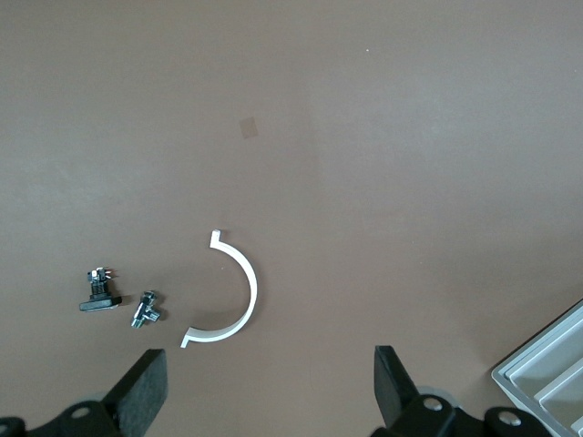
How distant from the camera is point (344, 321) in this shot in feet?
1.89

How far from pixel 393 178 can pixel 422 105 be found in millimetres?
120

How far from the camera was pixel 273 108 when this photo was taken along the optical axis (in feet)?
1.77

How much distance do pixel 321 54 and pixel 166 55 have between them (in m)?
0.23

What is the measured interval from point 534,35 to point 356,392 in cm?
62.9

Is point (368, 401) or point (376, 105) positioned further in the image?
point (368, 401)

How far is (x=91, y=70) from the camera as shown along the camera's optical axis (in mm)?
534

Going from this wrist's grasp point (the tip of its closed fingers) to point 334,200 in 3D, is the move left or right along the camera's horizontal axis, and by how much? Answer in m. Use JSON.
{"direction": "right", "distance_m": 0.074}

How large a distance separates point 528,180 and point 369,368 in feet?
1.30

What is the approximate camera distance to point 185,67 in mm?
534

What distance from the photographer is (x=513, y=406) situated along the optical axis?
59.1cm

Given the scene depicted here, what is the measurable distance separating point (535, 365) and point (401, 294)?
9.31 inches

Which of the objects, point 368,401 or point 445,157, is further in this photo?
point 368,401

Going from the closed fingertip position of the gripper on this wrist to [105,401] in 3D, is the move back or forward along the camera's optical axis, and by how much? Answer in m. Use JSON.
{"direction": "back", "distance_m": 0.049}

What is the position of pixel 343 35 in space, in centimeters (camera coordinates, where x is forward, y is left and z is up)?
(53.1, -7.5, 28.4)

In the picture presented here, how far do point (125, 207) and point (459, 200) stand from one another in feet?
1.73

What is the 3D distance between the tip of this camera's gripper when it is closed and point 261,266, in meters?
0.40

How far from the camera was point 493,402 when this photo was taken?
1.935 ft

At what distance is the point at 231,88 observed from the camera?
0.54 m

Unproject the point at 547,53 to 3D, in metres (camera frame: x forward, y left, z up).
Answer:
(0.534, -0.386, 0.258)

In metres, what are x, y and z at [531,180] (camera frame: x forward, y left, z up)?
(0.553, -0.375, 0.066)

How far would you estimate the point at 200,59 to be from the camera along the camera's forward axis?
533 mm

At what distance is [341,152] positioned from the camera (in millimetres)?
548

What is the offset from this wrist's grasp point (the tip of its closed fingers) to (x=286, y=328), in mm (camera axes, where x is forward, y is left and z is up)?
(412, 3, -111)

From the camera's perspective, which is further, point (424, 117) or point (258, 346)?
point (258, 346)
